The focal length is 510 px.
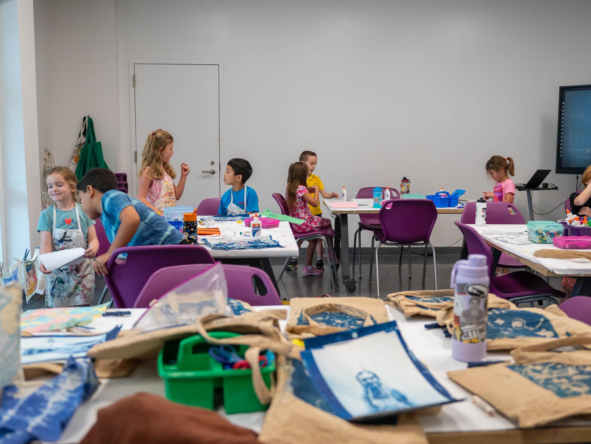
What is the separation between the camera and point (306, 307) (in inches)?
55.7

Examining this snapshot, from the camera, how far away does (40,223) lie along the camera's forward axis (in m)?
2.93

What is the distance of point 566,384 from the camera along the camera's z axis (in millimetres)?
987

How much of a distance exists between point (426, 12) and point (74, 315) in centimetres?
568

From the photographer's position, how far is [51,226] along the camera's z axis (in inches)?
116

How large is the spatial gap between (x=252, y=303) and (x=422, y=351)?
71 centimetres

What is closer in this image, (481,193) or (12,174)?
(12,174)

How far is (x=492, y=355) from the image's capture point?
3.90 feet

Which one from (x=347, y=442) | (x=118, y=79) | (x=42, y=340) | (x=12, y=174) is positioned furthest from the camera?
(x=118, y=79)

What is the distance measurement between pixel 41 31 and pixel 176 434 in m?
5.60

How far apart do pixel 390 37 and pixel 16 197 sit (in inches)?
171

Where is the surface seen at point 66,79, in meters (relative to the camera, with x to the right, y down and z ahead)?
(-2.54, -1.58, 5.59)

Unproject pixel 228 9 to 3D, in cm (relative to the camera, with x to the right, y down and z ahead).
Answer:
(-77, -243, 582)

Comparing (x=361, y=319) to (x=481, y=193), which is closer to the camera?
(x=361, y=319)

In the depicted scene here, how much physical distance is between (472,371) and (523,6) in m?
6.09

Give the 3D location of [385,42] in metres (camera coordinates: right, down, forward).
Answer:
(1.05, -2.09, 5.98)

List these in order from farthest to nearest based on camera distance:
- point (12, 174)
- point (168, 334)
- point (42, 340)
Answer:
1. point (12, 174)
2. point (42, 340)
3. point (168, 334)

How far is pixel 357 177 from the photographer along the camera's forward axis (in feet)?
20.2

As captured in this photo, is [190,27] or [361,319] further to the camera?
[190,27]

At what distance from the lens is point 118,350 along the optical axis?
1.03 meters

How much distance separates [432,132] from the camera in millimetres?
6115

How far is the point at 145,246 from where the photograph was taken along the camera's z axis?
6.99 ft

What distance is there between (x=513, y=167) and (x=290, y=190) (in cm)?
268
